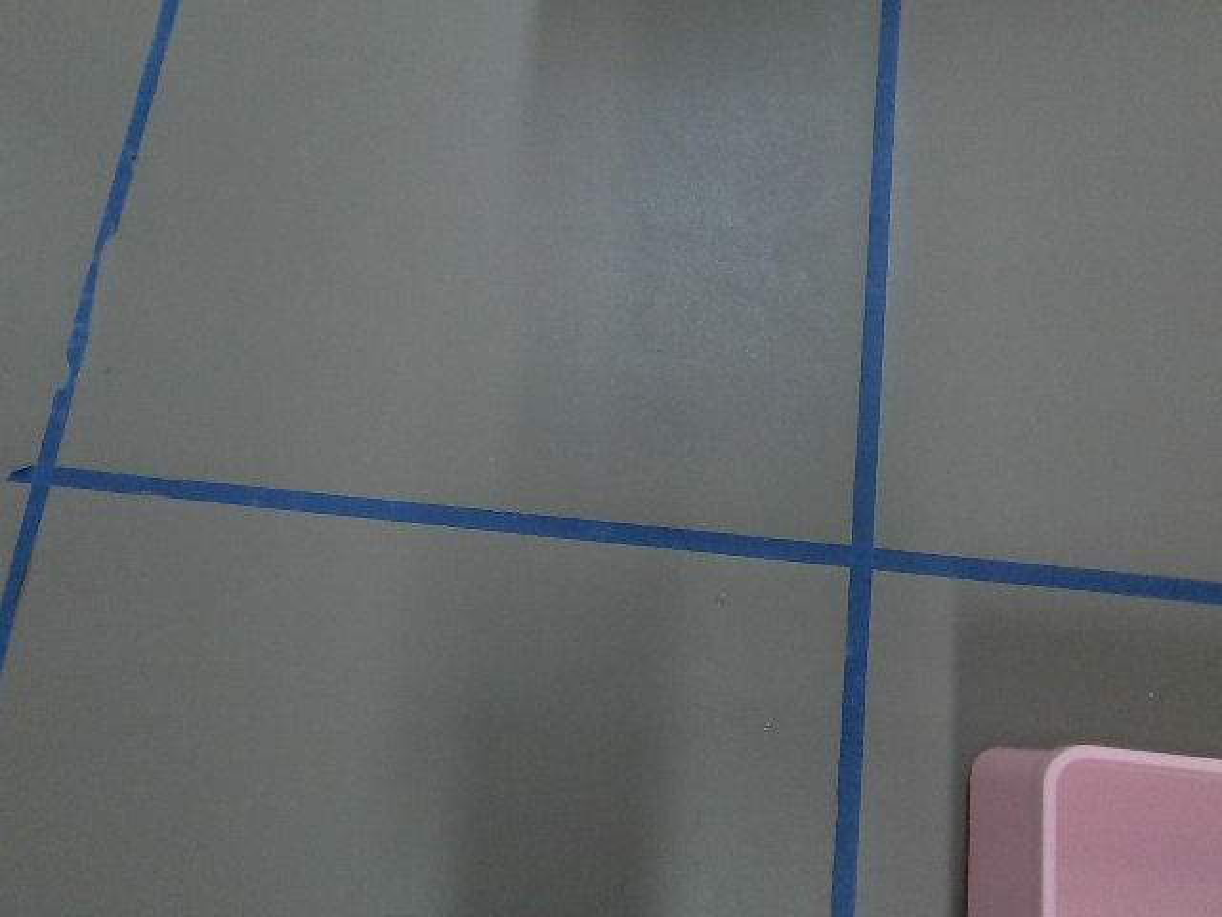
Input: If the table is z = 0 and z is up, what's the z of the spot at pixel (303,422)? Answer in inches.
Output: ~0.0 inches
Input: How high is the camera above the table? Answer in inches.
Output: ~16.2 inches
